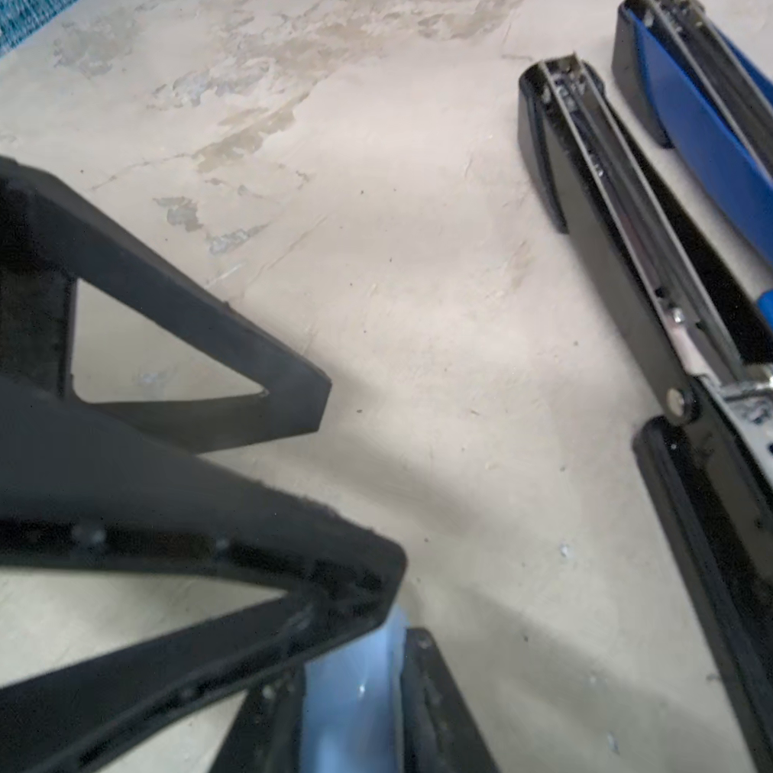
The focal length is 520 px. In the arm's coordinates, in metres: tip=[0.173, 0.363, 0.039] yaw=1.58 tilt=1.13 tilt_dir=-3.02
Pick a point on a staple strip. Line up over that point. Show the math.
Staple strip: at (348, 721)
Where the gripper would land: (349, 666)
Offset right in the image ≈ 0.000 m
Offset up in the image ≈ -0.008 m
Image right, in the arm's axes = (cos(yaw), sin(yaw)) = (cos(1.58), sin(1.58)) = (-0.009, 1.000)
Image up, in the arm's axes = (-sin(yaw), cos(yaw)) = (-1.000, -0.009)
Move = offset right × image right + offset up × image up = 0.000 × (-0.009, 1.000) + (-0.008) × (-1.000, -0.009) = (0.008, 0.000) m
Goal = tip + move = (0.173, 0.363) + (0.008, 0.000) = (0.181, 0.363) m
Distance to move = √(0.008² + 0.000²) = 0.008 m
Lined up already (within 0.02 m)? 0.008 < 0.02, so yes
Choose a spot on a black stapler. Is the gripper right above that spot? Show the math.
Black stapler: at (606, 223)
Where the gripper would land: (349, 666)
Offset right in the image ≈ 0.075 m
Offset up in the image ≈ 0.104 m
Image right, in the arm's axes = (cos(yaw), sin(yaw)) = (cos(1.58), sin(1.58)) = (-0.009, 1.000)
Image up, in the arm's axes = (-sin(yaw), cos(yaw)) = (-1.000, -0.009)
Move = offset right × image right + offset up × image up = 0.075 × (-0.009, 1.000) + 0.104 × (-1.000, -0.009) = (-0.105, 0.074) m
Goal = tip + move = (0.173, 0.363) + (-0.105, 0.074) = (0.068, 0.437) m
Distance to move = √((-0.105)² + 0.074²) = 0.128 m
Lined up (within 0.02 m)? 0.128 ≥ 0.02, so no
